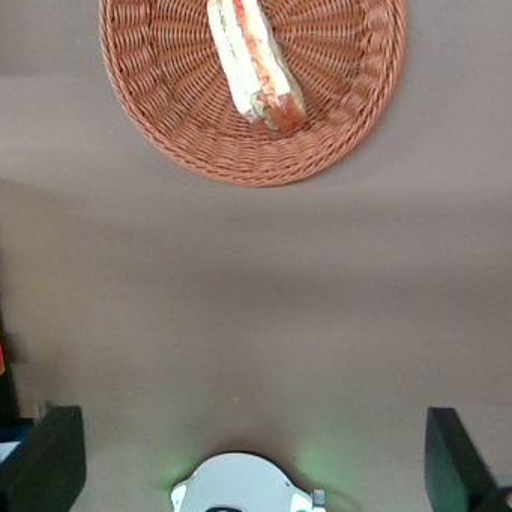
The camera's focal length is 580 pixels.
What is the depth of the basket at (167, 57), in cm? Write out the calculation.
True size ≈ 28.9 cm
Edges: (101, 24), (404, 24)
Apparent size = 404 - 101 = 303 px
Depth = focal length × true size / apparent size = 580 × 28.9 / 303 = 55.3 cm
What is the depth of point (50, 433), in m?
0.132
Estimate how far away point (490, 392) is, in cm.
68.8
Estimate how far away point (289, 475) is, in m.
0.760
